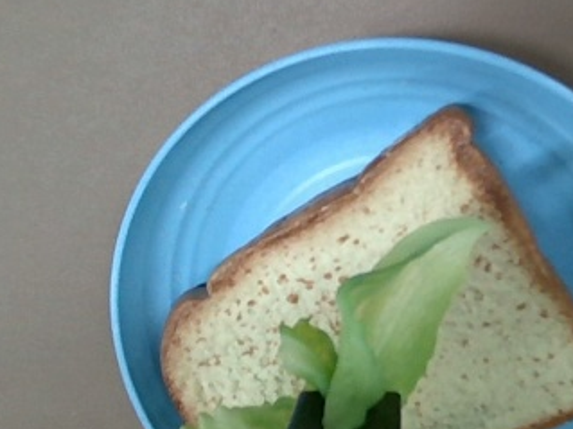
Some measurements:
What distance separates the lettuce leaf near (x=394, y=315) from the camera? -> 153 millimetres
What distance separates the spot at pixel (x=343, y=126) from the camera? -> 234 millimetres
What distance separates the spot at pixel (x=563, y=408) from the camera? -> 226 millimetres
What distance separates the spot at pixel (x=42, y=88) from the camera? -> 270 millimetres
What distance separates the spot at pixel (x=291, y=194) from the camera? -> 248 millimetres
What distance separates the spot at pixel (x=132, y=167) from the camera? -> 269 millimetres
